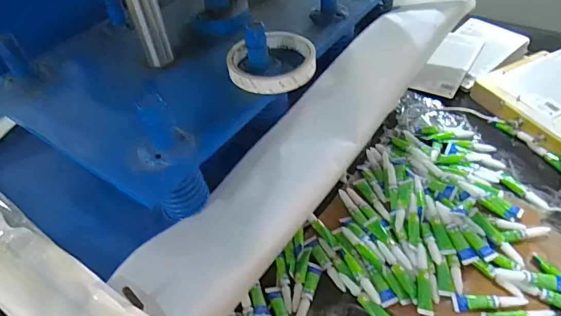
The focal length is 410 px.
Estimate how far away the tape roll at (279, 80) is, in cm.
41.6
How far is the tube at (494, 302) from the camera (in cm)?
45.4
